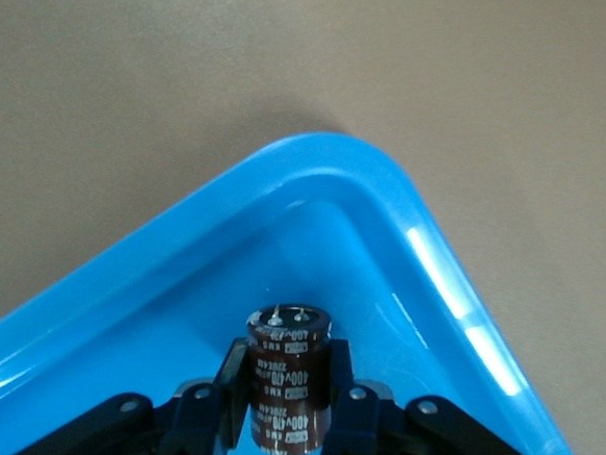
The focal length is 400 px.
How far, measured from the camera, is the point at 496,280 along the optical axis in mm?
167

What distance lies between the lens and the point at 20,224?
6.46 inches

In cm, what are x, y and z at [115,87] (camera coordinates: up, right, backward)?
(5.4, -7.2, -15.6)

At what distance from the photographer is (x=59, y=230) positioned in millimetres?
164

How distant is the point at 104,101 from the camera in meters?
0.16

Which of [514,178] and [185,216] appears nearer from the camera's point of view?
[185,216]

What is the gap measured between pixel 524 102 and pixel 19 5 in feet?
0.64

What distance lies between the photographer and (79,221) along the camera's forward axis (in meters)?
0.16

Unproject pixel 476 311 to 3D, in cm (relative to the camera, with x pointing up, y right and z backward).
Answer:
(-2.9, 5.9, -13.6)

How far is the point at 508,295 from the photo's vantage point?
0.552 feet

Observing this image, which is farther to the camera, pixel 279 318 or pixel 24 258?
pixel 24 258

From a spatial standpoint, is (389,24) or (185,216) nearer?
(185,216)

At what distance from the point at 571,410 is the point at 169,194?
0.651ft

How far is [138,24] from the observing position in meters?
0.15

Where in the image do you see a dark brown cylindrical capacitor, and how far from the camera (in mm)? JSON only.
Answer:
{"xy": [290, 376], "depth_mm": 135}

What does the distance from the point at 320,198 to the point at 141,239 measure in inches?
2.52

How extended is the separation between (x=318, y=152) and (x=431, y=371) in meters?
0.11

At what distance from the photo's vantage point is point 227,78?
155 millimetres
